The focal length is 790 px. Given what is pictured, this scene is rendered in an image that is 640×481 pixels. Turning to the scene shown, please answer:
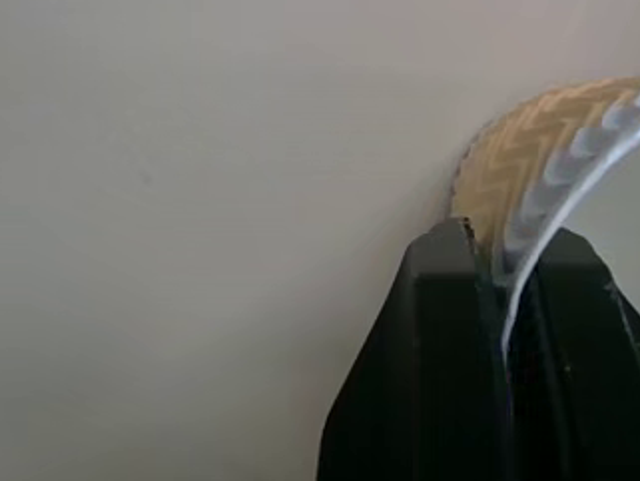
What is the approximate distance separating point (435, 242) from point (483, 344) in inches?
0.59

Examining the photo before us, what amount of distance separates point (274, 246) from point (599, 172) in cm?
7.6

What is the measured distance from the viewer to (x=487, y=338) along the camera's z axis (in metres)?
0.067

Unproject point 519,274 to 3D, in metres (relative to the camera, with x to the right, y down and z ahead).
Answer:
(0.019, 0.003, 0.074)

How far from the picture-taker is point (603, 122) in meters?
0.074

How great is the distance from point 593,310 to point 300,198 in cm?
7.7

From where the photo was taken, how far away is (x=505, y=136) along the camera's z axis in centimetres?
10.4

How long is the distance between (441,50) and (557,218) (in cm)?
7.4

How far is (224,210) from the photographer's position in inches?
5.40

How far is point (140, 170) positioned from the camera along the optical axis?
5.26 inches

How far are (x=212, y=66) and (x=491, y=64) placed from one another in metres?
0.051

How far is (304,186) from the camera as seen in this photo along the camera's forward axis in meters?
0.139

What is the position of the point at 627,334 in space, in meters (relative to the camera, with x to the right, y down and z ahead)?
(0.027, 0.008, 0.068)

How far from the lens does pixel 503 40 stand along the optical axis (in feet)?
0.465

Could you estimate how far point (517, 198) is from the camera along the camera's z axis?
78 mm

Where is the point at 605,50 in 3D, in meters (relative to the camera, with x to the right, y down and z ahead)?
(0.056, -0.037, 0.147)

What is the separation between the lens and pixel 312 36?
134 millimetres
